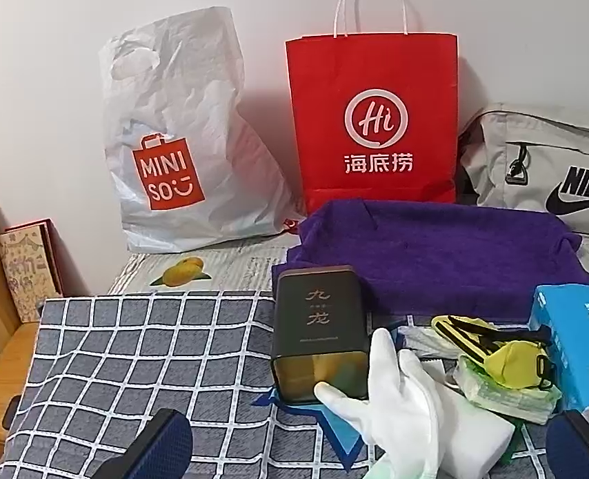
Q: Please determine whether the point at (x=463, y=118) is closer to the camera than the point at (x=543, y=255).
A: No
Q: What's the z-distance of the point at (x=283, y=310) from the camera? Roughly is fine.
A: 15 in
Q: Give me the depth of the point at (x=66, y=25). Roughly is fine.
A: 25 in
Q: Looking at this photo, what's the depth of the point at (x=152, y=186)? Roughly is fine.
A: 22 in
